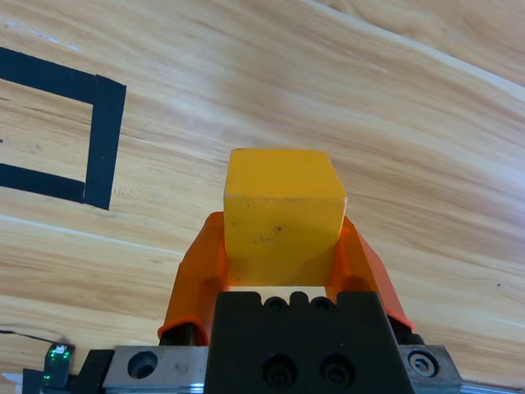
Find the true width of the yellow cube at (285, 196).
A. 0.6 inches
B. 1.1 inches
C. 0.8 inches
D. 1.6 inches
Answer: D.
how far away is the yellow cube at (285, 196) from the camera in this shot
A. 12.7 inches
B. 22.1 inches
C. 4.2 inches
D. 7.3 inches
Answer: C.
